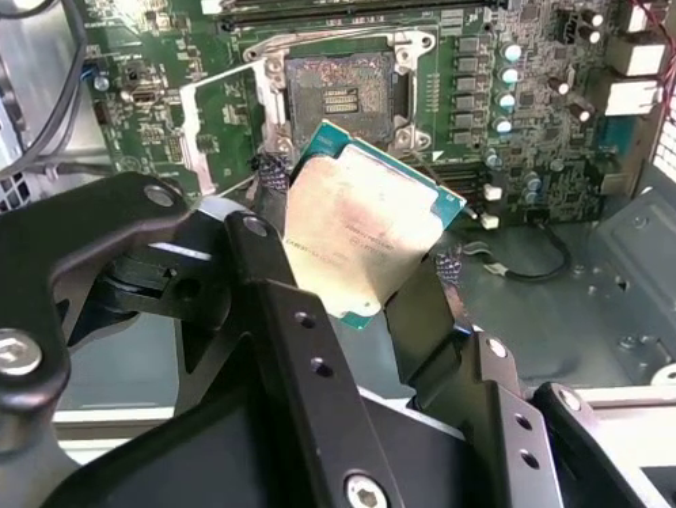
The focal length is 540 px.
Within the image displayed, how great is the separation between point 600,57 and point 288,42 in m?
0.168

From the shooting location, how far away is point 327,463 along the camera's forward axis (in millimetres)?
63

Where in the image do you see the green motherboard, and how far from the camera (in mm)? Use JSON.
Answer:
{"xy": [555, 110], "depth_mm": 316}

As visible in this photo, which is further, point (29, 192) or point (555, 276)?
point (29, 192)

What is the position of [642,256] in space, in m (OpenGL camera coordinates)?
(0.149, -0.001, -0.271)

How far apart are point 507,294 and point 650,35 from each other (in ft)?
0.482

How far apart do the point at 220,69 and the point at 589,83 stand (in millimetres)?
204

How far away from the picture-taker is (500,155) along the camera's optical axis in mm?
328

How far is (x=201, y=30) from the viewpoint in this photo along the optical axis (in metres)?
0.287

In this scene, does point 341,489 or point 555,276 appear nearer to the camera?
point 341,489

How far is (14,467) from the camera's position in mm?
59

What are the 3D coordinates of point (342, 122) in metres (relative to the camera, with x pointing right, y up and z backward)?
(0.002, 0.075, -0.314)

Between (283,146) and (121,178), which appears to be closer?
(121,178)

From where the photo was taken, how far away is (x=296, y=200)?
0.460 feet

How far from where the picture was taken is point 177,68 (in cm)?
29.7

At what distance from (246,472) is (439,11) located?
0.275 m

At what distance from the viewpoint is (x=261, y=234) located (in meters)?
0.112

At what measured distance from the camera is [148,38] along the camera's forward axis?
0.288 metres

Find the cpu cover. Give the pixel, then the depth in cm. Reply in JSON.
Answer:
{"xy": [215, 121], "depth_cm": 31.4}
